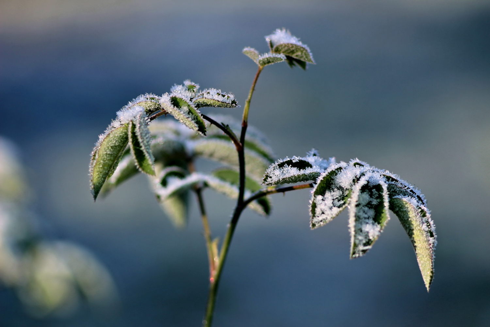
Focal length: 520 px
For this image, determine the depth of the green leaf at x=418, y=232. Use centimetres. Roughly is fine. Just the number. 15
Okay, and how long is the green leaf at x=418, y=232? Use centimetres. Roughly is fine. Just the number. 3
